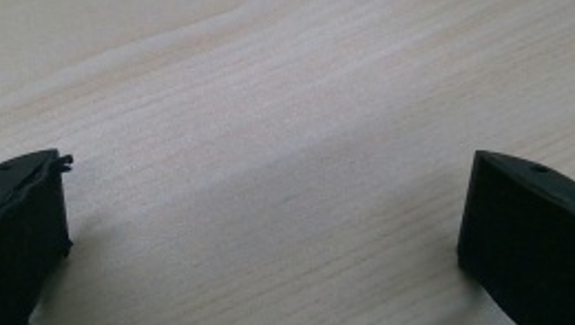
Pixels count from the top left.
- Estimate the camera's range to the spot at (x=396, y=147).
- 4.6 inches
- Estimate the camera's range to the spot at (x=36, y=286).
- 3.0 inches
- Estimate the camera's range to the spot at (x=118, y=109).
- 4.4 inches
